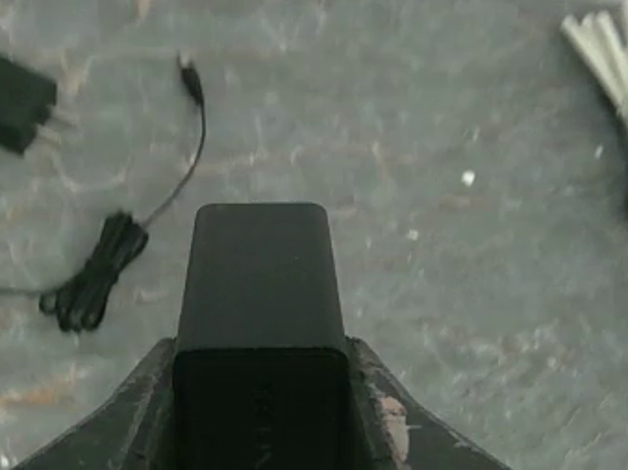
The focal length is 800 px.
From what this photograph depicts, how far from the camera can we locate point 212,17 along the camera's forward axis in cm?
45.4

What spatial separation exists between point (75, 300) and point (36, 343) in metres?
0.026

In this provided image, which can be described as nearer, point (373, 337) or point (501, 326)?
point (373, 337)

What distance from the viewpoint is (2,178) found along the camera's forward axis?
1.232ft

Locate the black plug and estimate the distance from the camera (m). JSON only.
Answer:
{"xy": [262, 422], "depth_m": 0.101}

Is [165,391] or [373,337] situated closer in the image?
[165,391]

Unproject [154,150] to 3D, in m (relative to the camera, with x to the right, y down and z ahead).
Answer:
(-0.082, -0.043, 0.407)

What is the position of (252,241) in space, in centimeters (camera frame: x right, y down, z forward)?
(-1.1, 0.1, 14.2)

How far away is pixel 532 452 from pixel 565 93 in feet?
0.764

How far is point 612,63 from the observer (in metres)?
0.502

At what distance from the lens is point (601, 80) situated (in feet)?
1.653

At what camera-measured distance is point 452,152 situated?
466 mm

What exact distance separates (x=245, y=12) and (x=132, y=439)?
402 mm

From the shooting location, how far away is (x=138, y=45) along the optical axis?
432 millimetres

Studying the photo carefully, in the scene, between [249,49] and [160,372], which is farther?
[249,49]

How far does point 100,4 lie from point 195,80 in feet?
0.227

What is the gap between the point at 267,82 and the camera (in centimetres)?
44.7

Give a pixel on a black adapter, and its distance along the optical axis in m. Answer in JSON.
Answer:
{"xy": [262, 272], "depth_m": 0.133}

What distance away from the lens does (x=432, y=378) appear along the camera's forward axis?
40.2 cm
